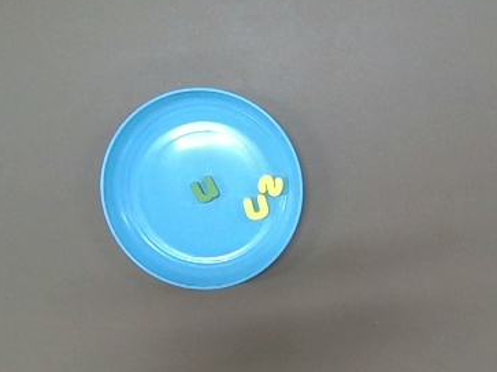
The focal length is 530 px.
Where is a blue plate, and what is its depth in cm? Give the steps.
Location: (201, 185)
Endpoints: (157, 99), (247, 280)
Apparent size = sqrt((247 - 157)^2 + (280 - 99)^2) = 202 px
Real size ≈ 19.7 cm
Distance = focal length * real size / apparent size = 530 * 19.7 / 202 = 51.7 cm
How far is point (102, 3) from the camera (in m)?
0.513
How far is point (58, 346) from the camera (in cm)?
56.8
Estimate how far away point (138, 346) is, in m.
0.569
